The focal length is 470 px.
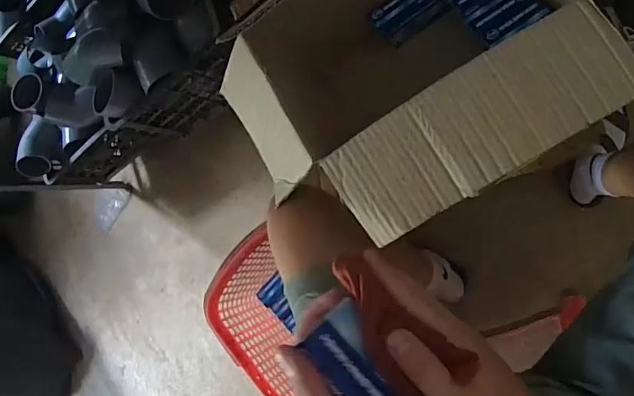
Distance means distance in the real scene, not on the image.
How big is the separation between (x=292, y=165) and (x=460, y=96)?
0.21 meters

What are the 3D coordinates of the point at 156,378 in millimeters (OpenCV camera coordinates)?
(-496, 530, 1281)

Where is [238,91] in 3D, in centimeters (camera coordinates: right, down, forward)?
(-10.1, -14.1, 59.4)

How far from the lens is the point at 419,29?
25.87 inches

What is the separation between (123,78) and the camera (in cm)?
84.4

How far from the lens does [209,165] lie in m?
1.23

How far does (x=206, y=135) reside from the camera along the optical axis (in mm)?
1200

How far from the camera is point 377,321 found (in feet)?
0.91

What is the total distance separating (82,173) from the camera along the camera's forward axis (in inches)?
44.01

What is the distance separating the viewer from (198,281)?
1.18 meters

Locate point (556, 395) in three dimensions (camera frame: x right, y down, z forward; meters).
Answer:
(0.237, 0.188, 0.386)

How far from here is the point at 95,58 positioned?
824mm

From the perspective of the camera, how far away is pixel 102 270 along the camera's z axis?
55.05 inches
